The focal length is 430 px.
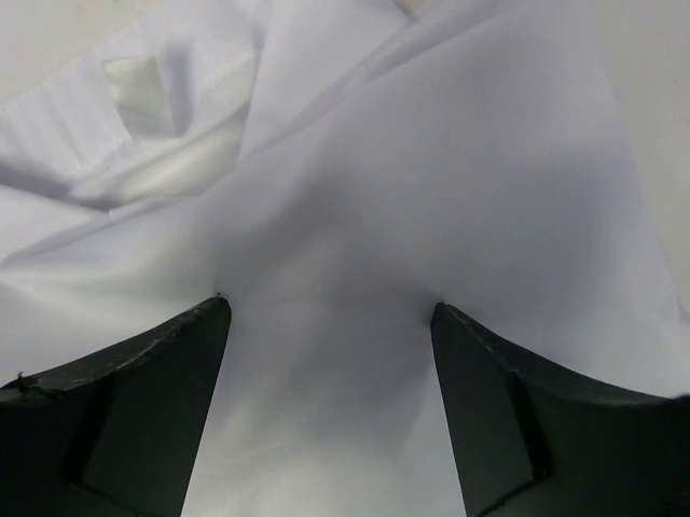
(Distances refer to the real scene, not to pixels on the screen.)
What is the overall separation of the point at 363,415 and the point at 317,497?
0.123 ft

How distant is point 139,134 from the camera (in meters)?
0.152

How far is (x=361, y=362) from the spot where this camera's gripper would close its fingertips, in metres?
0.025

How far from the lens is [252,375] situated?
0.515ft

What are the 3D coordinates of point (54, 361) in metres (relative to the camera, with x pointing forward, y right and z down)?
(0.149, -0.103, 0.035)

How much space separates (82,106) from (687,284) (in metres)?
0.238

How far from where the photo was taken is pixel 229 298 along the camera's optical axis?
0.151 m

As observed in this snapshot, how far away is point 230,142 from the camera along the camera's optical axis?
14.9 centimetres

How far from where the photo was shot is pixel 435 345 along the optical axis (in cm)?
14.1

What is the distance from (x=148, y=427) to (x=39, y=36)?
0.145 m

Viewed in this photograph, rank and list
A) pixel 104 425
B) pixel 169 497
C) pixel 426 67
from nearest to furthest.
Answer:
pixel 104 425, pixel 169 497, pixel 426 67

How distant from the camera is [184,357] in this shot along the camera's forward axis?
112 millimetres

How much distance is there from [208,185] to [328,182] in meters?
0.042

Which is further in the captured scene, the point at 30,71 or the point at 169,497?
the point at 30,71

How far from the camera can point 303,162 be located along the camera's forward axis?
0.458 feet

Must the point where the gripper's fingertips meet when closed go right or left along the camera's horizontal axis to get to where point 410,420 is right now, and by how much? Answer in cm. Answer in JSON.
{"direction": "right", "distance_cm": 3.1}

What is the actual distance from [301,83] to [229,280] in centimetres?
7.2

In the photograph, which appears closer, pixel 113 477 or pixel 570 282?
pixel 113 477

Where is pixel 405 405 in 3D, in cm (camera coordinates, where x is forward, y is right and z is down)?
(16.0, 2.3, 5.4)

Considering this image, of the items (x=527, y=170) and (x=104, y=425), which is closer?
(x=104, y=425)

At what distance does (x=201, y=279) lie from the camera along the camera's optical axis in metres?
0.145

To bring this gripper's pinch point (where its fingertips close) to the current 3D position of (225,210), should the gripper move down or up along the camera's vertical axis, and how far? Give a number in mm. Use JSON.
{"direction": "up", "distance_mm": 34}

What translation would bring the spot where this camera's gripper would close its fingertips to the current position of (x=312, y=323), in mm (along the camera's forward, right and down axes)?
(5, -6, 6)

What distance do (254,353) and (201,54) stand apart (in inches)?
4.25

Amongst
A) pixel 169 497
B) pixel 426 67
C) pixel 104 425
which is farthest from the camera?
pixel 426 67

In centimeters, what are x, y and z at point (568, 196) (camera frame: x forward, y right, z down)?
(14.8, 7.9, -2.3)

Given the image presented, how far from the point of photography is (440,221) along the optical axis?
5.79 inches
